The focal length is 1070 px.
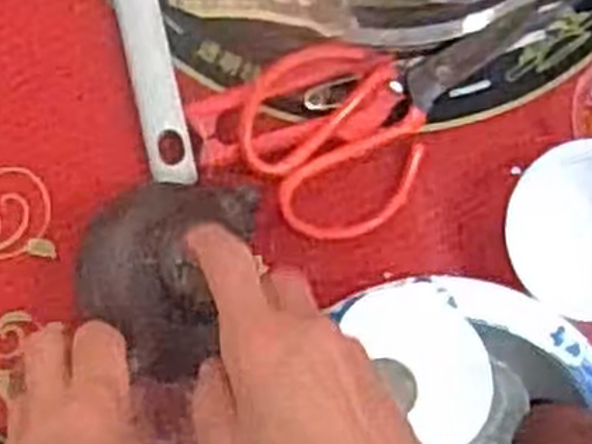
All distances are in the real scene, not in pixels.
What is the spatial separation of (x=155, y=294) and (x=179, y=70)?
0.129m

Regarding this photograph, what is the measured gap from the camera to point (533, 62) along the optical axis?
0.600m

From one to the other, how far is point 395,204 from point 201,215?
0.114 m

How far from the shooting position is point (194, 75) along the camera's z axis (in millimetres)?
573

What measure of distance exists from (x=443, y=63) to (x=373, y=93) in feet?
0.144

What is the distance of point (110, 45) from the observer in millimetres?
574

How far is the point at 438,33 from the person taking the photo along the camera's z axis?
583 mm

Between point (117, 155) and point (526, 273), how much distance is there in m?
0.223

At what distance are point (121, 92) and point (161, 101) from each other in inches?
0.92

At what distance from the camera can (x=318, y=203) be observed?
0.565m

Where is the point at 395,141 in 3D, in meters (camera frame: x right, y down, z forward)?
(0.054, -0.044, 0.579)

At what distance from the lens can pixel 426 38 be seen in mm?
582

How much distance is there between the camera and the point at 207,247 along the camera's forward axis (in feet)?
1.405

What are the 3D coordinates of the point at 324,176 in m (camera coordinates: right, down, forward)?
(0.015, -0.024, 0.568)

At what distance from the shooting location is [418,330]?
0.521m

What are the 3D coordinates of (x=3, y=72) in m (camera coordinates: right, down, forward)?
(-0.154, -0.079, 0.571)

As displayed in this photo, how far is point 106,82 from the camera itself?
1.877 feet

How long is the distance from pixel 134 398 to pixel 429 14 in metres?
0.264
